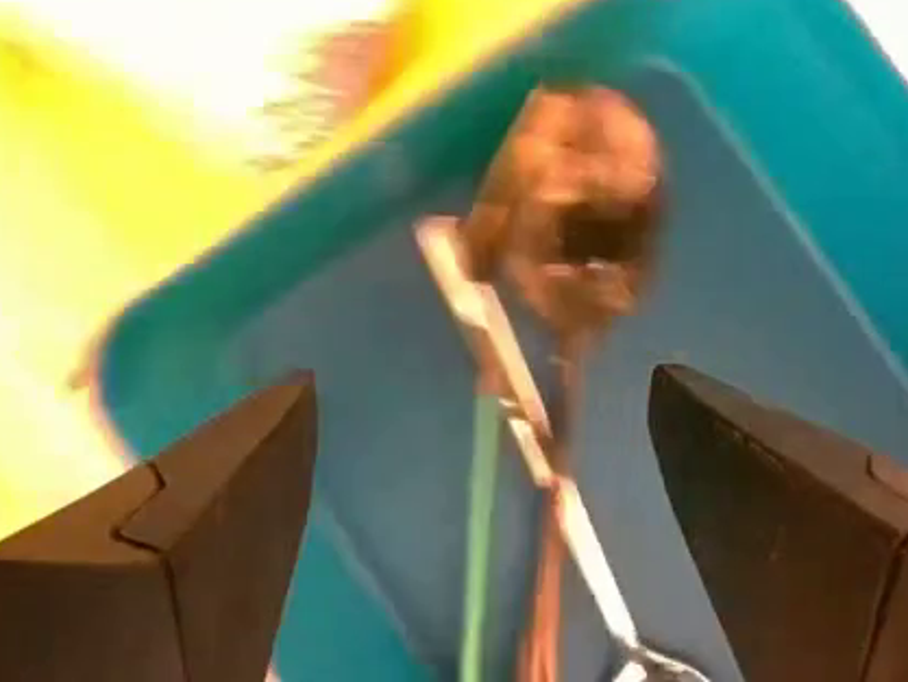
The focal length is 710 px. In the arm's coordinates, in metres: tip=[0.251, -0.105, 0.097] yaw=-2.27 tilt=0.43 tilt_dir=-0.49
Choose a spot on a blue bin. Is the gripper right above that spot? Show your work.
Blue bin: at (856, 297)
Spot straight below the gripper: (499, 366)
Offset right in the image ≈ 0.106 m
Offset up in the image ≈ 0.021 m
Image right, in the arm's axes = (cos(yaw), sin(yaw)) = (cos(-2.27), sin(-2.27)) = (-0.644, -0.765)
Image up, in the arm's axes = (-sin(yaw), cos(yaw)) = (0.765, -0.644)
Move = offset right × image right + offset up × image up = 0.106 × (-0.644, -0.765) + 0.021 × (0.765, -0.644) = (-0.052, -0.095) m
New position = tip + move = (0.251, -0.105) + (-0.052, -0.095) = (0.199, -0.200) m
Length of the move = √((-0.052)² + (-0.095)²) = 0.108 m
Lined up (within 0.02 m)? 0.108 ≥ 0.02, so no
